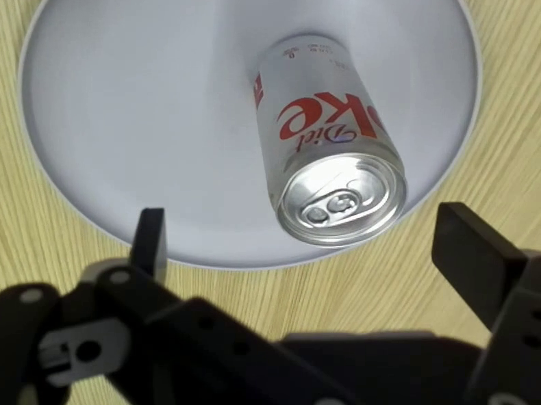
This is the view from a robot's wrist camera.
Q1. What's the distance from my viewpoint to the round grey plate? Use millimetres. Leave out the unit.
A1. 301

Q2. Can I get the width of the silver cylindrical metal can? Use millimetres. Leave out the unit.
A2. 53

